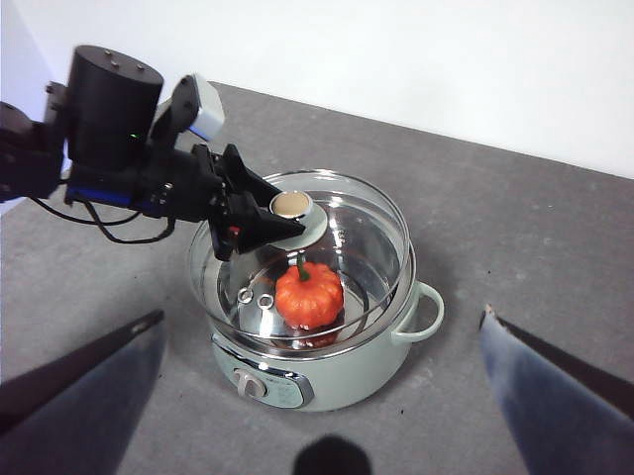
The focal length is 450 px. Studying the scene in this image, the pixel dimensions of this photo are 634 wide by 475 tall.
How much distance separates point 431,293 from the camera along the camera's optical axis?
0.474 metres

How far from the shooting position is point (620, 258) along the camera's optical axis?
0.631m

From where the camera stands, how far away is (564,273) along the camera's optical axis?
0.622 meters

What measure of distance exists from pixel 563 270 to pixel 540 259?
0.105 ft

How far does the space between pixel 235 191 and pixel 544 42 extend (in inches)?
21.29

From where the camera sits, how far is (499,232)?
685 millimetres

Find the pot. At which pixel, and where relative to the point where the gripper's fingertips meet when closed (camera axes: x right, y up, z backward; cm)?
(338, 381), offset (1.3, -12.0, -31.3)

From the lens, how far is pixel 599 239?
65.7cm

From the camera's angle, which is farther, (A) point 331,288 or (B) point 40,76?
(B) point 40,76

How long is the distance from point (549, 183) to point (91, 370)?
2.595 feet

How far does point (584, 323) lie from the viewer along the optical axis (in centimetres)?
56.6

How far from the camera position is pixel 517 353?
0.110m

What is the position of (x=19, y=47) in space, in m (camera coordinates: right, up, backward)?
(-0.708, 0.440, -1.033)

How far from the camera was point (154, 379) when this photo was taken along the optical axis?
119mm

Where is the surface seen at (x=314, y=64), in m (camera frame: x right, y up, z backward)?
(-0.021, 0.347, -0.906)

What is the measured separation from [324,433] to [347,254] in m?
0.222

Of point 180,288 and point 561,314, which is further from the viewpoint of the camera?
point 180,288

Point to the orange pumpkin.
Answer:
[308, 294]
